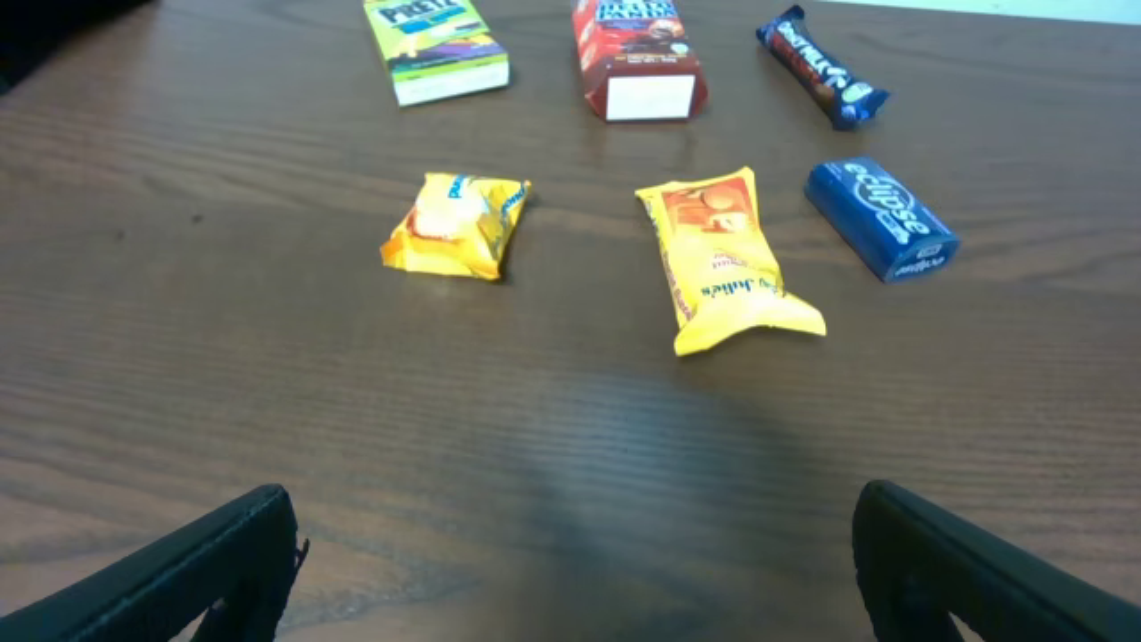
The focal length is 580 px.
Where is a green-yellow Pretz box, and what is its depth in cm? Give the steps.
Position in the image: (446, 59)
Edges: (383, 54), (489, 32)
Size in pixels = √((489 − 383)² + (54 − 32)²) = 108 px
Physical size ≈ 7.4 cm
Distance = focal length × physical size / size in pixels = 580 × 7.4 / 108 = 39.7 cm
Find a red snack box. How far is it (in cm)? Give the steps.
Position in the image: (644, 79)
Edges: (579, 61), (695, 57)
Size in pixels = √((695 − 579)² + (61 − 57)²) = 116 px
Physical size ≈ 7.7 cm
Distance = focal length × physical size / size in pixels = 580 × 7.7 / 116 = 38.5 cm
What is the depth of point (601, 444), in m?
0.23
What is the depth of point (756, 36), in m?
0.47
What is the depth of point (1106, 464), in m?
0.24
